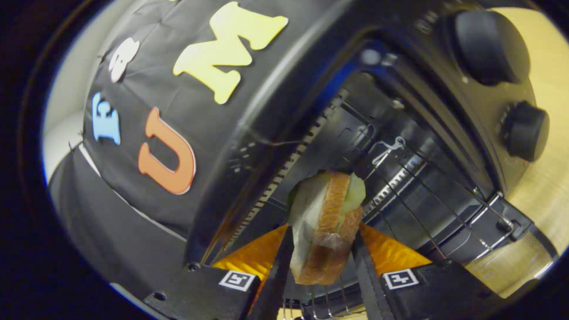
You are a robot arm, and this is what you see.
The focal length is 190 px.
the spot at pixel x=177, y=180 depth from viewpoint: 26.4 inches.
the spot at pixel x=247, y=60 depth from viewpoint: 19.8 inches.
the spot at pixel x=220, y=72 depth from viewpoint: 20.9 inches.
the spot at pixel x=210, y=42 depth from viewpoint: 20.1 inches.
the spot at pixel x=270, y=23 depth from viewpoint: 17.7 inches.
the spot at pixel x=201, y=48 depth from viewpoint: 20.5 inches.
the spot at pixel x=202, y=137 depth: 23.6 inches.
